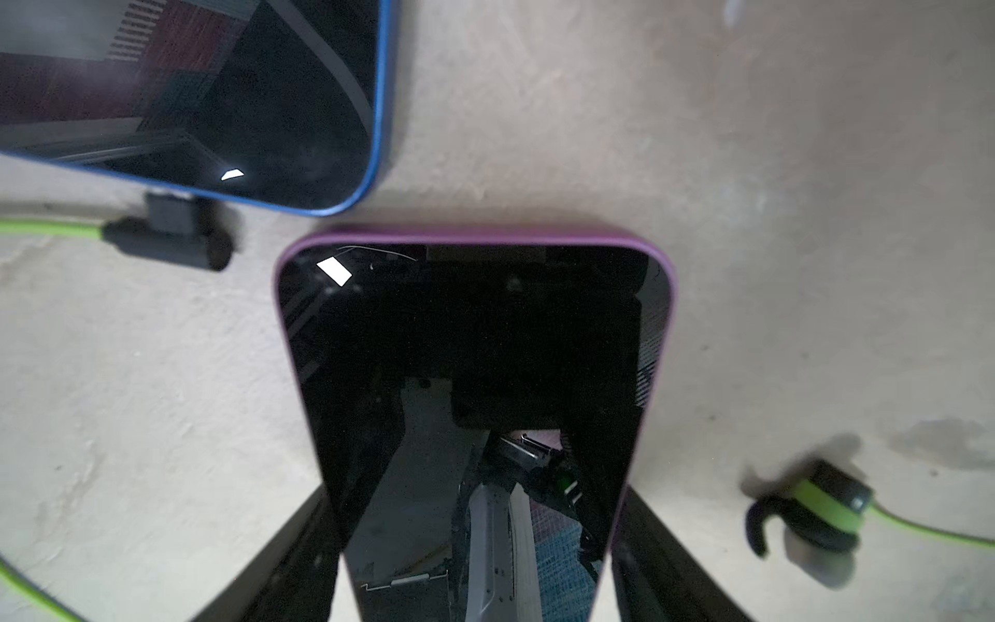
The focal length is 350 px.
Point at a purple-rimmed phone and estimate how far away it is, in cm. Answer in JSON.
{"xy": [474, 344], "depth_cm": 7.1}
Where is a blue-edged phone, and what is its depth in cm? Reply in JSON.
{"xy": [229, 100], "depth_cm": 5.7}
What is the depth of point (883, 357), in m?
0.074
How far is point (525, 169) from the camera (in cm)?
6.2
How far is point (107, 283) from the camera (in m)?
0.074
